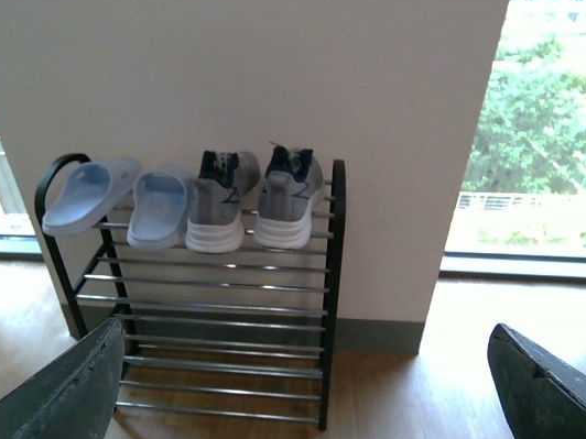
Euclidean distance the surface at (215, 40) to the surface at (442, 412) = 843 mm
measured depth of the surface at (215, 40) = 636 mm
Euclidean distance the surface at (372, 32) to the surface at (235, 245) = 361 mm
the surface at (442, 412) camera range = 923 mm
distance camera to the surface at (182, 47) = 644 mm
depth margin the surface at (33, 342) over the surface at (74, 381) = 997 mm
the surface at (235, 245) depth estimate = 647 mm
